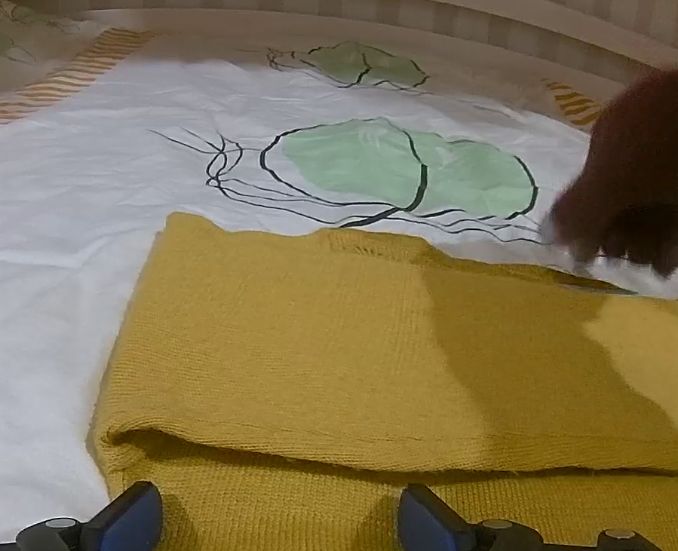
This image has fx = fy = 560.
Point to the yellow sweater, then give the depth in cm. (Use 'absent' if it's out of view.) <439, 379>, 17.9 centimetres
